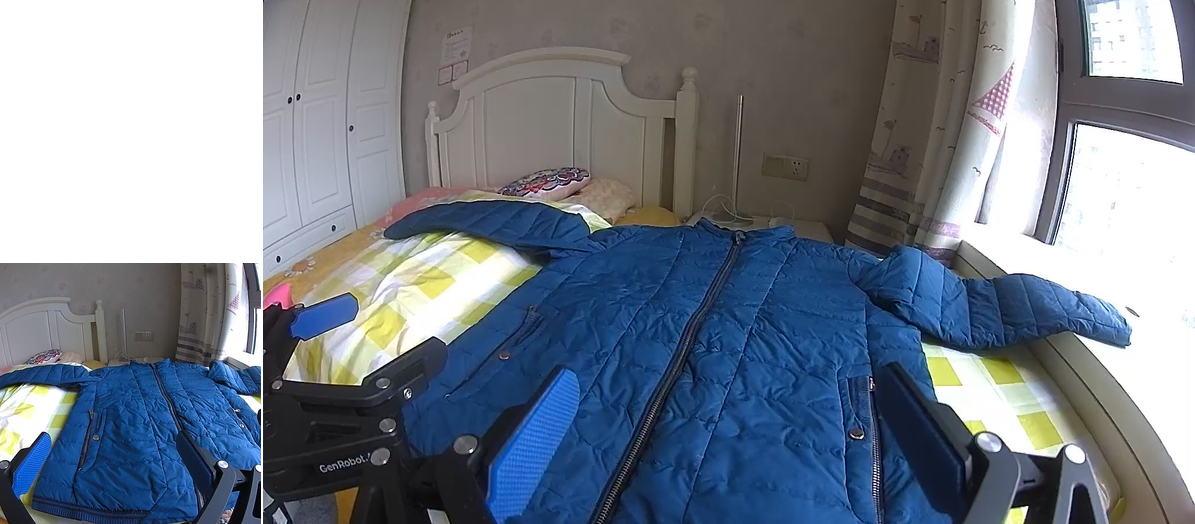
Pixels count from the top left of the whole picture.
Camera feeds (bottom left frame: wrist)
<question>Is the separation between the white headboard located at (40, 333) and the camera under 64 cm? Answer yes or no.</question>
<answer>no</answer>
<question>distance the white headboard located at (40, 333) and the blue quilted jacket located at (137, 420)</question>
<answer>135.3 cm</answer>
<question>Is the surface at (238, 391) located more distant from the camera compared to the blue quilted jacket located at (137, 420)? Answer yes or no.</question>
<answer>yes</answer>
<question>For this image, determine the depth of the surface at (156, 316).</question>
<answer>124.1 cm</answer>
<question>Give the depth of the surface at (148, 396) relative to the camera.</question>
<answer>43.1 cm</answer>
